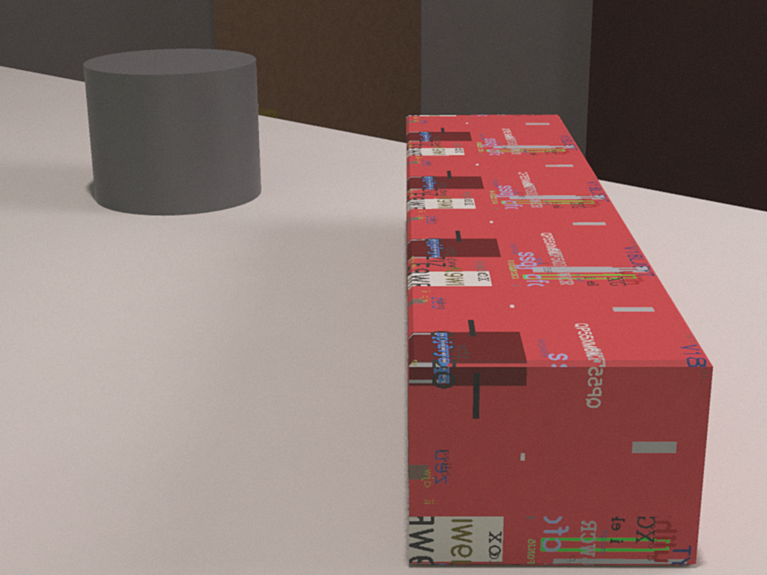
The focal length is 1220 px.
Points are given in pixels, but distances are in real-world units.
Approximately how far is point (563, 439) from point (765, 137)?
2444 mm

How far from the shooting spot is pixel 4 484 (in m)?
0.226

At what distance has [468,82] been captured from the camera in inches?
123.92

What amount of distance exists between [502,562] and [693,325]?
123 millimetres

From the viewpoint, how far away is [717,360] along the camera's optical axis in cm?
28.0

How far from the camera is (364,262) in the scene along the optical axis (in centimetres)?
35.1

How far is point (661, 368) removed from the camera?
18.6cm

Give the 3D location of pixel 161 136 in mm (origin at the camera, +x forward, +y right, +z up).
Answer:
(390, -71, 48)

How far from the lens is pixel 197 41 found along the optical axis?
3189mm

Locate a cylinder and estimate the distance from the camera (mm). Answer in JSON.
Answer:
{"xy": [174, 130], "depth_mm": 390}

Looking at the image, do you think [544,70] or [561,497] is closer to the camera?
[561,497]

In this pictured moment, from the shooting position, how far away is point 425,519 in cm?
19.6

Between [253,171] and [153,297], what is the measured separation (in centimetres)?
10.2

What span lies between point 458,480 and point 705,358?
4.3 cm

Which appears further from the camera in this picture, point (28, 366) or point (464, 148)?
point (464, 148)

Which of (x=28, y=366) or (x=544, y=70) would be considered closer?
(x=28, y=366)

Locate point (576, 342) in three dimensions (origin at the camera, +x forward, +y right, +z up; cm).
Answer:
(19.4, 3.1, -0.9)

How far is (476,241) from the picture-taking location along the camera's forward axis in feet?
0.807
